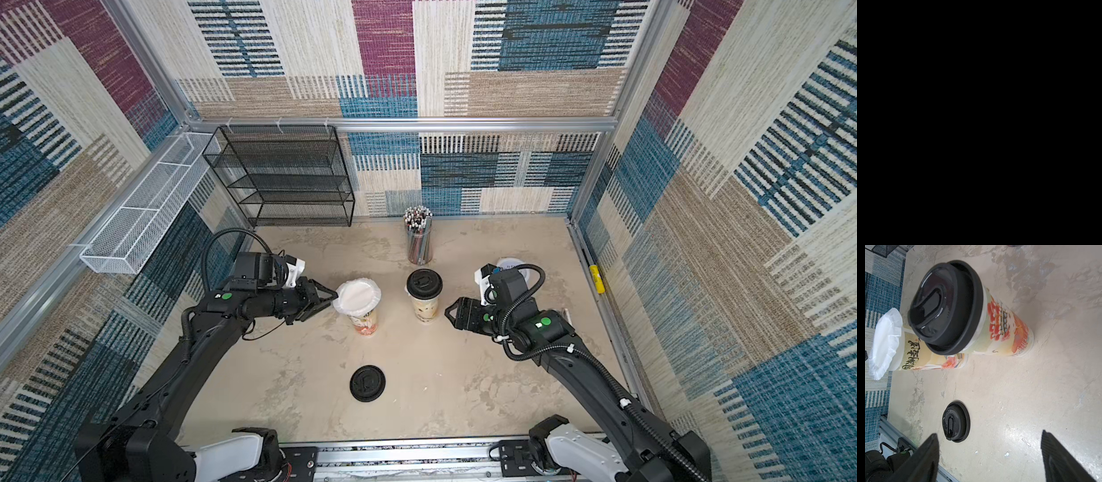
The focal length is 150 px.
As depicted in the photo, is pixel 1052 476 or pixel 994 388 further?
pixel 994 388

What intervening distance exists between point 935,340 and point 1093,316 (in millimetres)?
223

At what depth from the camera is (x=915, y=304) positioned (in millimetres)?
156

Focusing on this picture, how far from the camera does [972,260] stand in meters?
0.382

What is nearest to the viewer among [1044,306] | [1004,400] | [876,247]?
[1044,306]

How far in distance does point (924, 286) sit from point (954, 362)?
0.207m

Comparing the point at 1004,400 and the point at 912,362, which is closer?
the point at 912,362

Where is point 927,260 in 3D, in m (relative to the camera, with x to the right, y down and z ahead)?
(-0.206, -0.357, 0.543)

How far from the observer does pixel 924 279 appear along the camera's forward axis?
0.151m

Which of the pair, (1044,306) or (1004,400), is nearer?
(1044,306)

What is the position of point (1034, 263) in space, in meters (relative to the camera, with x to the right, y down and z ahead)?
(0.097, -0.179, 0.272)

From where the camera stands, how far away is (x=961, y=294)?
12.1 cm

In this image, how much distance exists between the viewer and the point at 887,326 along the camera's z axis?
25.0cm

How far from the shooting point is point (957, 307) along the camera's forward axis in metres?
0.120

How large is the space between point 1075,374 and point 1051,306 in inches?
4.47

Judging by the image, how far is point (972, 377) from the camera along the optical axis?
0.355 meters

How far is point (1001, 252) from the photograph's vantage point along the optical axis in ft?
1.064

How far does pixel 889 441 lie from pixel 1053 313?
2.434ft

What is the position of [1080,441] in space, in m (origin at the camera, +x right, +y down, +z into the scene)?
(0.142, 0.106, 0.210)

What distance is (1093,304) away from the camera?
0.683 feet

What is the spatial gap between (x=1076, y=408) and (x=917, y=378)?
48.0 centimetres

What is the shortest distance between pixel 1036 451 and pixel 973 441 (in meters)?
0.147

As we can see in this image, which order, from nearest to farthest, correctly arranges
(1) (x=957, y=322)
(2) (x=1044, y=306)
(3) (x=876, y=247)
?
(1) (x=957, y=322) < (2) (x=1044, y=306) < (3) (x=876, y=247)
